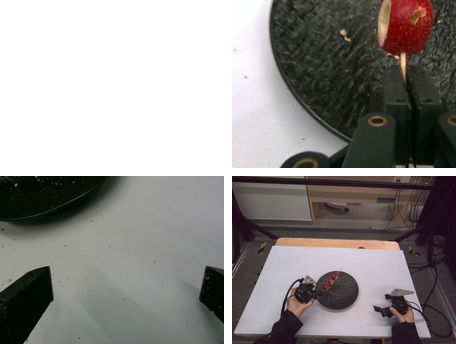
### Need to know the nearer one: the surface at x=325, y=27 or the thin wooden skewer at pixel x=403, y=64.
the thin wooden skewer at pixel x=403, y=64

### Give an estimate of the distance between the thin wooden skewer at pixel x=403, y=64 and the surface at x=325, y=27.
0.081 m

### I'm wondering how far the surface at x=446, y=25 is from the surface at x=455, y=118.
0.130 m

